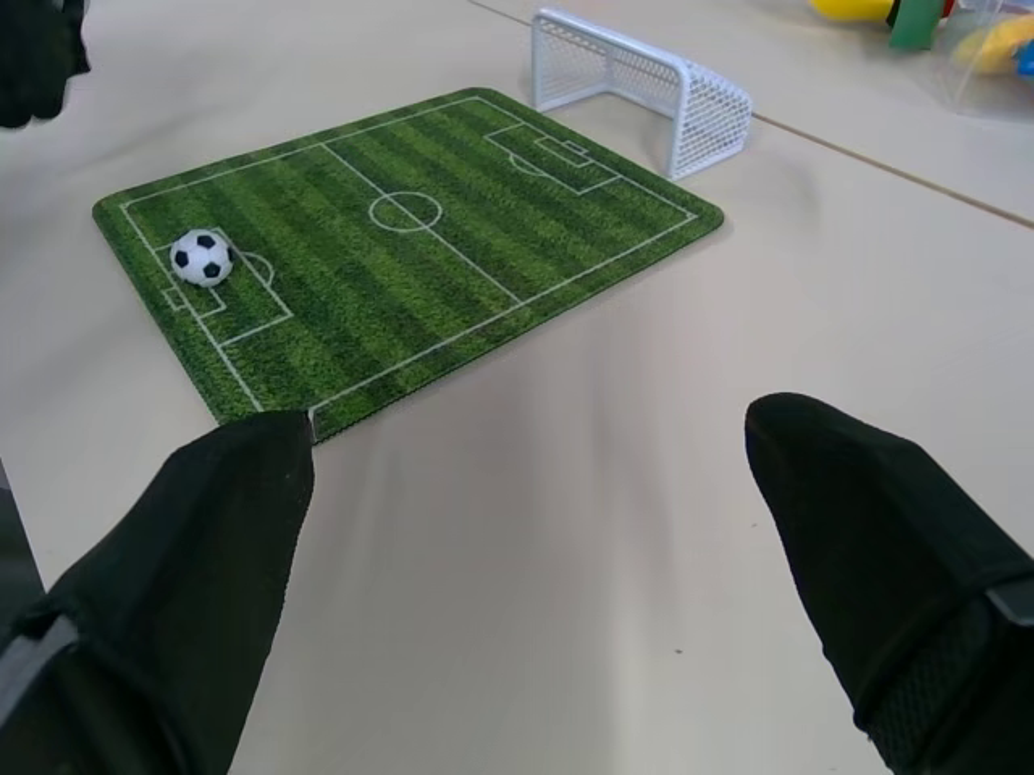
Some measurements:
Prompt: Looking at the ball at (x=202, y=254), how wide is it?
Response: around 22 mm

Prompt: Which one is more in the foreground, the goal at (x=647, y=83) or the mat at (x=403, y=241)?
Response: the mat

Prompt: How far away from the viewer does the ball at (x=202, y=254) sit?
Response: around 250 mm

